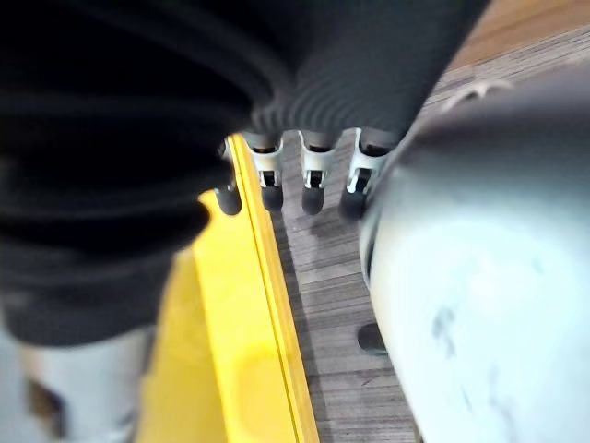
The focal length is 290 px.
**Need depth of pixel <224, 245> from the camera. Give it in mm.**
Roughly 476 mm.

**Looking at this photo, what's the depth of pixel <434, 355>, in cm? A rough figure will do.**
Close to 10 cm.

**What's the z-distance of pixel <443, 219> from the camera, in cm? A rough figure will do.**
Approximately 11 cm.

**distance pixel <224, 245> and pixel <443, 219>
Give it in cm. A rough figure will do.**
The distance is about 40 cm.

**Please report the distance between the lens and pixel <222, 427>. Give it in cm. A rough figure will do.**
Pixel <222, 427> sits about 48 cm away.

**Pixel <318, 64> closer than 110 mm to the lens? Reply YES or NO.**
YES

